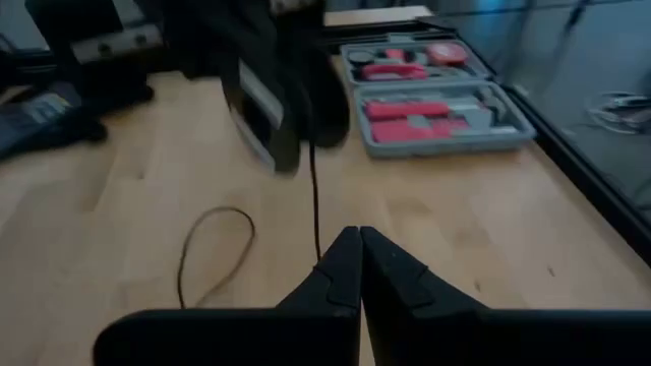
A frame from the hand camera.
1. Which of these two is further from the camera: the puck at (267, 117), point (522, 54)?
point (522, 54)
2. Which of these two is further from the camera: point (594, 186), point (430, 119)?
point (430, 119)
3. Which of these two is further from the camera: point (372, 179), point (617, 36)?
point (617, 36)
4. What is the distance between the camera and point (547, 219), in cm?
roughly 33.3 cm
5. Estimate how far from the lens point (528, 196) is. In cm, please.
roughly 35.4 cm
